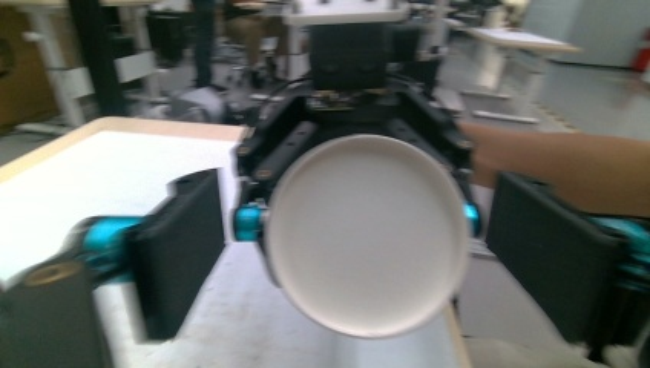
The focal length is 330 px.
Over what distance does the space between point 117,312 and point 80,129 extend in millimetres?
467

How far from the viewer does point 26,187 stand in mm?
394

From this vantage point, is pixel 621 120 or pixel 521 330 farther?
pixel 621 120

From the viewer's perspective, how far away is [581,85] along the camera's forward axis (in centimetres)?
408.6

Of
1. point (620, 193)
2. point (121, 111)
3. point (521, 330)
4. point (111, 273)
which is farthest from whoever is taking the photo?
point (121, 111)

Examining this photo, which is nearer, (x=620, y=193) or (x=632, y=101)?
(x=620, y=193)

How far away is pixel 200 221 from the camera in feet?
0.287

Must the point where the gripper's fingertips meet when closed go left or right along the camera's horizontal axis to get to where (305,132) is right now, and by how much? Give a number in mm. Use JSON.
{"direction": "left", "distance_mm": 20}

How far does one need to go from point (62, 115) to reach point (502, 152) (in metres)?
2.710

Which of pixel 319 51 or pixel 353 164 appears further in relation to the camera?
pixel 319 51

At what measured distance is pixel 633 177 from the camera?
10.53 inches

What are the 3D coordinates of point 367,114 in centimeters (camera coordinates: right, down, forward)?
(2.2, -3.7, 17.5)

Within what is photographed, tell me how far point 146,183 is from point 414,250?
0.403 metres

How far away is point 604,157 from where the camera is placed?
276 millimetres

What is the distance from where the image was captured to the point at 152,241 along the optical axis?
68 millimetres

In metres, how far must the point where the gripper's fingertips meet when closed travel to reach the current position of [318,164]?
0.019

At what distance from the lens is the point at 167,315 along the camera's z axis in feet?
0.237

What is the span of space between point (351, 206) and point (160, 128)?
586 mm

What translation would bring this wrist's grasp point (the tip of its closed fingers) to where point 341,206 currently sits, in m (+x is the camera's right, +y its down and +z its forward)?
(-0.004, 0.000, 0.001)

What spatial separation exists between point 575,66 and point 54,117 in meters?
6.515

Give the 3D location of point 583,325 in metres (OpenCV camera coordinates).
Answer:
(0.054, 0.030, 0.069)

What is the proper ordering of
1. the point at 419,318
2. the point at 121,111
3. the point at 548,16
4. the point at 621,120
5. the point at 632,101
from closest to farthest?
the point at 419,318 < the point at 121,111 < the point at 621,120 < the point at 632,101 < the point at 548,16

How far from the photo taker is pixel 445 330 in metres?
0.264

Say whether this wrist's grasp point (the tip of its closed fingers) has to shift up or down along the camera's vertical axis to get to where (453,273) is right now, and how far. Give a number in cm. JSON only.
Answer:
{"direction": "down", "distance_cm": 2.2}

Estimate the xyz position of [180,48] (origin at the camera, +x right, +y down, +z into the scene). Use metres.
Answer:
(-1.446, -1.353, 3.296)

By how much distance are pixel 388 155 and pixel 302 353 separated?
0.185m

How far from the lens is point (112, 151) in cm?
49.2
